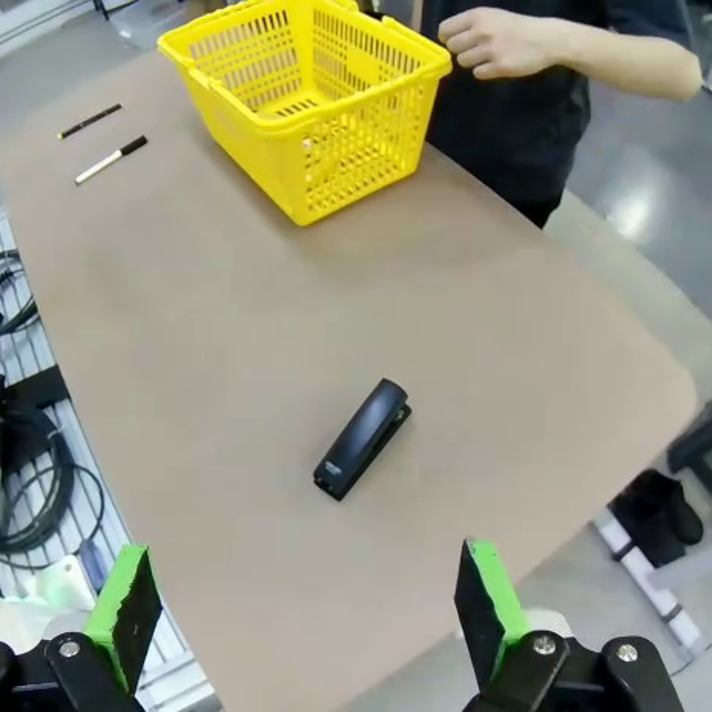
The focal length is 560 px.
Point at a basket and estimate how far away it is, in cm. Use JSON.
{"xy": [315, 91], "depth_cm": 82.6}
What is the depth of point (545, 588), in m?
1.27
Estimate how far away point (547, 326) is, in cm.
58.0
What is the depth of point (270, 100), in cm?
82.3
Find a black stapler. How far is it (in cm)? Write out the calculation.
Pixel: (382, 413)
Opposite edges: (322, 490), (401, 388)
Apparent size = √((401 − 322)² + (490 − 388)²) = 129 px
Real size ≈ 11.8 cm
Distance = focal length × real size / apparent size = 560 × 11.8 / 129 = 51.2 cm
